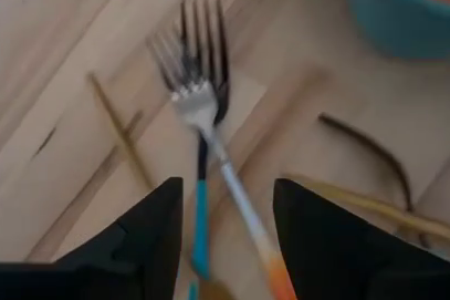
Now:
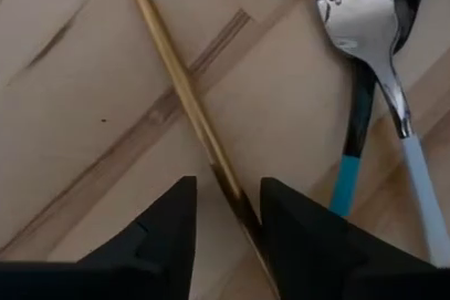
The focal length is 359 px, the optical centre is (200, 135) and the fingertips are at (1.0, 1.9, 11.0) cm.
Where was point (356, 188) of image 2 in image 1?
[207, 200]
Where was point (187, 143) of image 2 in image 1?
[125, 178]
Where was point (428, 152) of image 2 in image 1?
[244, 177]
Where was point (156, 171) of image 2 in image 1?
[107, 199]
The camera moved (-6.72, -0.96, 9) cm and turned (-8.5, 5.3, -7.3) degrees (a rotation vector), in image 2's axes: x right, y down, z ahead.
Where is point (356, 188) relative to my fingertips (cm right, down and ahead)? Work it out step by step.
In image 1: (207, 200)
Lens distortion: small
With the camera's turn undone = (207, 200) rotated by (8.5, -5.3, 7.3) degrees = (169, 145)
Parallax in x = 169 - 356 = -187 px
Pixels from centre = 169 - 200 = -31 px
Depth = (focal length * move right - pixels from centre * move ahead) / parallax = (359 * (-6.72) - (-31) * 9) / (-187) = (-2412.48 - (-279)) / (-187) = -2133.48 / (-187) = 11.4 cm
Right of the camera = (x - centre x) * depth / focal length = (356 - 200) * 11.4 / 359 = 5.0 cm
Down from the camera = (y - centre y) * depth / focal length = (188 - 135) * 11.4 / 359 = 1.7 cm
From the fingertips = (right, down, depth) - fingertips = (5.0, 1.7, 11.4) - (1.0, 1.9, 11.0) = (4.0, -0.2, 0.4) cm
Between the fingers? maybe
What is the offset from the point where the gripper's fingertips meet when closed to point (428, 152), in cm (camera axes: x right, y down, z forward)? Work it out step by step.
In image 1: (244, 177)
Lens distortion: small
With the camera's turn undone = (244, 177) rotated by (8.5, -5.3, 7.3) degrees = (208, 127)
Parallax in x = 208 - 428 = -220 px
Pixels from centre = 208 - 200 = 8 px
Depth = (focal length * move right - pixels from centre * move ahead) / parallax = (359 * (-6.72) - 8 * 9) / (-220) = (-2412.48 - 72) / (-220) = -2484.48 / (-220) = 11.3 cm
Right of the camera = (x - centre x) * depth / focal length = (428 - 200) * 11.3 / 359 = 7.2 cm
Down from the camera = (y - centre y) * depth / focal length = (152 - 135) * 11.3 / 359 = 0.5 cm
From the fingertips = (right, down, depth) - fingertips = (7.2, 0.5, 11.3) - (1.0, 1.9, 11.0) = (6.2, -1.4, 0.3) cm
Between the fingers? no
